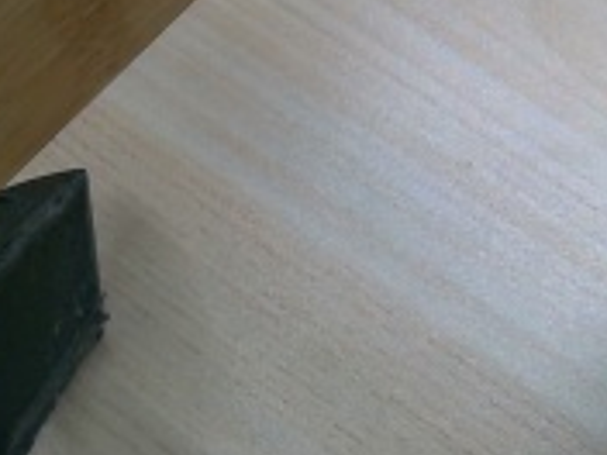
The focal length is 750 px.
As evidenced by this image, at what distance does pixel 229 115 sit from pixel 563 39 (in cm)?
5.6

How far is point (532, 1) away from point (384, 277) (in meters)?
0.06

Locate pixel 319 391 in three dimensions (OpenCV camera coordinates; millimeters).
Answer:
(2, 21, 99)

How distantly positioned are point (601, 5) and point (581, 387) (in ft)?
0.21

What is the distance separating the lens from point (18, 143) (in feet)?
0.36

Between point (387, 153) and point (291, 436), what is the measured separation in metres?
0.04

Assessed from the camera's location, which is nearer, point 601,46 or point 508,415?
point 508,415

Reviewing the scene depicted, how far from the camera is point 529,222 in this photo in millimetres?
106

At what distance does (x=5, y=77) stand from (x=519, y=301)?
75 millimetres

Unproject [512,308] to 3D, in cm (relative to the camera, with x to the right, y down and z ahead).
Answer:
(2.8, 1.1, 10.1)

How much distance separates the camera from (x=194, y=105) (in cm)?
11.7

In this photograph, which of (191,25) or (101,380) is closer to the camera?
(101,380)

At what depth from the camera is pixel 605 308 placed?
0.10m

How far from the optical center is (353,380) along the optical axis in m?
0.10

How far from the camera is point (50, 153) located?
115mm

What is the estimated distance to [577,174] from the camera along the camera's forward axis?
0.11 m

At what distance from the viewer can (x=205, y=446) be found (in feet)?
0.32

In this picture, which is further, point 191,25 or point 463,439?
point 191,25

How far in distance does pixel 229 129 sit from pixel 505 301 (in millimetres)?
48

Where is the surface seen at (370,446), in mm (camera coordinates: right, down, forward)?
(9, 27, 96)

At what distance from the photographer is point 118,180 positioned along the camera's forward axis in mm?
113
